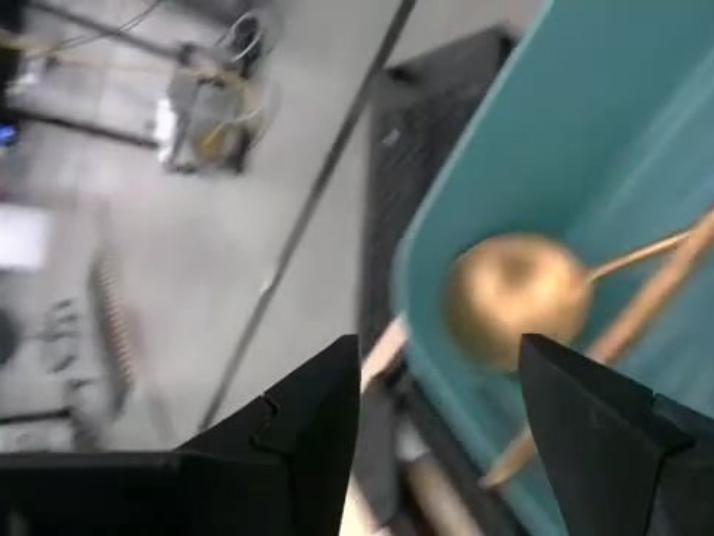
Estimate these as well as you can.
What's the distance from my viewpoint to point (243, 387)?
Around 2248 mm.
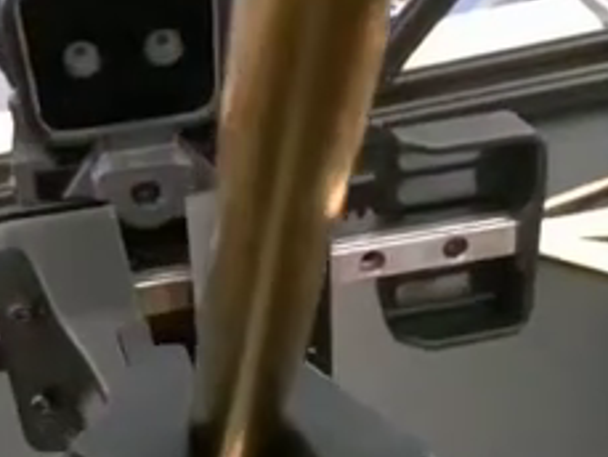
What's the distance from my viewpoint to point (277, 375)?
Around 76 mm.
